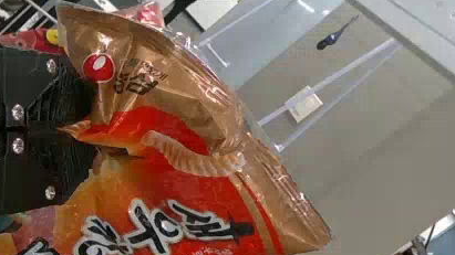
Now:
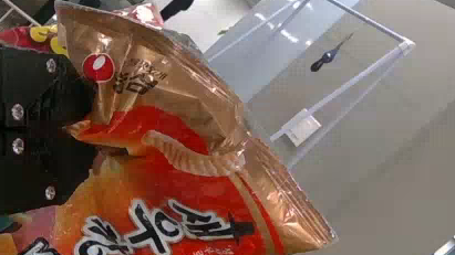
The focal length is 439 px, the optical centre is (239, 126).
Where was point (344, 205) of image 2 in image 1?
[340, 182]
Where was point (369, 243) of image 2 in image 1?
[363, 218]
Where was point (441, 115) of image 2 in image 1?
[440, 100]
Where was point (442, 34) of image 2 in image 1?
hidden
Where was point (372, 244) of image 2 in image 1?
[366, 219]
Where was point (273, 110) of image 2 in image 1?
[279, 85]
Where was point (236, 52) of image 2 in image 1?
[246, 26]
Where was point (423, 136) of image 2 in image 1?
[421, 120]
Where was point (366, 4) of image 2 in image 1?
out of view
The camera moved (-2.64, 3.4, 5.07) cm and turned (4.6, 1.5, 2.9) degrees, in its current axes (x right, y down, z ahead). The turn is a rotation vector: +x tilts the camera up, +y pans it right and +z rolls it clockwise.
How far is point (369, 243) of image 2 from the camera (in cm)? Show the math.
In image 1: (363, 218)
Lens distortion: small
Corrected for the turn = (363, 218) rotated by (-4.6, -1.5, -2.9) degrees = (358, 248)
Shift in x = 358 - 369 = -11 px
Pixels from centre = 358 - 239 = 119 px
Depth = (focal length * move right - pixels from centre * move ahead) / shift = (439 * (-2.64) - 119 * 5.07) / (-11) = (-1158.96 - 603.33) / (-11) = -1762.29 / (-11) = 160.2 cm
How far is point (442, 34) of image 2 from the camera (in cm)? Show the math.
In image 1: hidden, so can't triangulate
Depth by eye ≈ 151.3 cm
